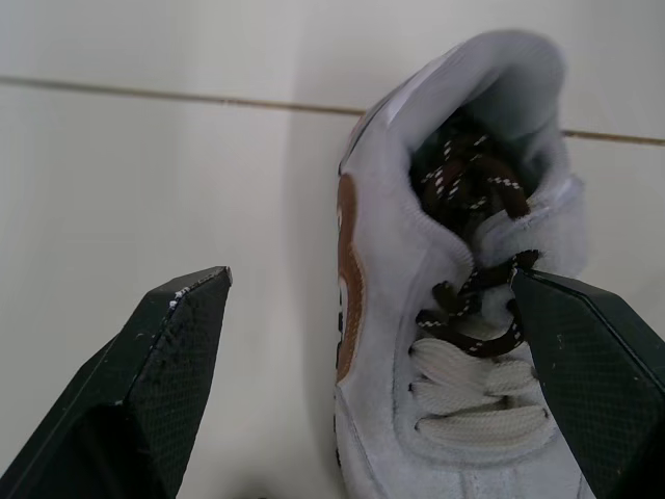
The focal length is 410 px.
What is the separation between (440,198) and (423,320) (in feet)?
0.109

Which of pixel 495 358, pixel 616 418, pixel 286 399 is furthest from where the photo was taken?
pixel 286 399

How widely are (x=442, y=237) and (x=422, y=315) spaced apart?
0.021 metres

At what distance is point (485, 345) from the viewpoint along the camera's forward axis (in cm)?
9.7

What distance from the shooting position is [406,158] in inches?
4.50

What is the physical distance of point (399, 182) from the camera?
10.8cm

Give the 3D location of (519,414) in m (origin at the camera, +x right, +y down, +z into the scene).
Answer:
(0.046, 0.041, 0.100)

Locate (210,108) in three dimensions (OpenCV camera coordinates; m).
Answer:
(-0.050, -0.057, 0.168)

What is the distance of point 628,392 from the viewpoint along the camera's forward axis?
62 millimetres

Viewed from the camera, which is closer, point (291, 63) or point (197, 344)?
point (197, 344)

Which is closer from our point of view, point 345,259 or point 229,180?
point 345,259

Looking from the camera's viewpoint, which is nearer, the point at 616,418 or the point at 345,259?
the point at 616,418

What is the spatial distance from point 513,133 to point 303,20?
113mm

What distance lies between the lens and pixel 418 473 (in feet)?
0.362

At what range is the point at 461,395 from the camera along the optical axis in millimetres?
103

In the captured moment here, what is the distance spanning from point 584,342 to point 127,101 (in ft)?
0.585

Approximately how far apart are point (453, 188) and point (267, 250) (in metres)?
0.077

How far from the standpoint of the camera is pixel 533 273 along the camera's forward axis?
9.4 cm

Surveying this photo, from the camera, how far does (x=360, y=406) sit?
11.3cm

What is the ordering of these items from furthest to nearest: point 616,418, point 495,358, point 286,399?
1. point 286,399
2. point 495,358
3. point 616,418

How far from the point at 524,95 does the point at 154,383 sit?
11.0cm

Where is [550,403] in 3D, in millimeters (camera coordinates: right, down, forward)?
(44, 32, 82)

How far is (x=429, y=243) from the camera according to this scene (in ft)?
0.329
